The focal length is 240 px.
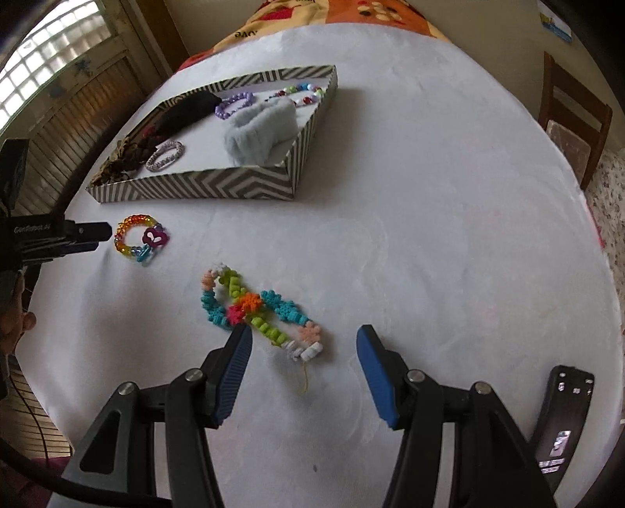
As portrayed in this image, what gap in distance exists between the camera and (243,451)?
109 mm

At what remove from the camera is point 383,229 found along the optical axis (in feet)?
0.51

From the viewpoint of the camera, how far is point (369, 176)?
0.582 ft

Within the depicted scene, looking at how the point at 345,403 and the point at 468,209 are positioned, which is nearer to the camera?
the point at 345,403

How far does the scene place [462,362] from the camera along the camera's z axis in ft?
0.36

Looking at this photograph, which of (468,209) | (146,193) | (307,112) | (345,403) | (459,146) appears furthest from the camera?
(307,112)

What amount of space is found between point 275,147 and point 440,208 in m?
0.16

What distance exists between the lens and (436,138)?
18.8cm

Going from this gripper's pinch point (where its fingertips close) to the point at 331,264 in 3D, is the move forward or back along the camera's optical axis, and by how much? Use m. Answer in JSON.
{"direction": "forward", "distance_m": 0.022}

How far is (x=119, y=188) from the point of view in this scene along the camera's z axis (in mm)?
207

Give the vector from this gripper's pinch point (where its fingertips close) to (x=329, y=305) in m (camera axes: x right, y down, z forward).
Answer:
(0.015, -0.014, 0.011)

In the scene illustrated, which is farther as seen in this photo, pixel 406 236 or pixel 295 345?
pixel 406 236

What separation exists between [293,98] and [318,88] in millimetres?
36

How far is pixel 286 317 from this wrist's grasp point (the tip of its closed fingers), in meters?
0.01

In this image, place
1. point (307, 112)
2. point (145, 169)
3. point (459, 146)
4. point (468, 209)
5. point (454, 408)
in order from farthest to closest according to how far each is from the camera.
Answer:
point (145, 169), point (307, 112), point (459, 146), point (468, 209), point (454, 408)

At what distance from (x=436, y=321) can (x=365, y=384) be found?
5.6 centimetres

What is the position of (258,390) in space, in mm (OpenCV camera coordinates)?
(-25, 72, 125)

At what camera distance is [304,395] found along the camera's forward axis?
120 mm

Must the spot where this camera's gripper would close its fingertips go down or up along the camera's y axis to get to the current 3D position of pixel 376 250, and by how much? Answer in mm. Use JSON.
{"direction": "up", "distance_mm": 47}

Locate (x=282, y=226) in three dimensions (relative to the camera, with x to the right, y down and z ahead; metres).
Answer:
(-0.014, -0.029, 0.171)

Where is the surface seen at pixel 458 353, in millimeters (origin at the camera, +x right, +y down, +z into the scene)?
(92, 51, 112)

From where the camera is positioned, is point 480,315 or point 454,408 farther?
point 480,315

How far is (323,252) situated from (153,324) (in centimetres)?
14.0

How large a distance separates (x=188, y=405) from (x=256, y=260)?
0.11m

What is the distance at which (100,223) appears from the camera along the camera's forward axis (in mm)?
166

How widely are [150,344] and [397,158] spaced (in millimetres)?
254

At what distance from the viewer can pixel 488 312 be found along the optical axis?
11.7cm
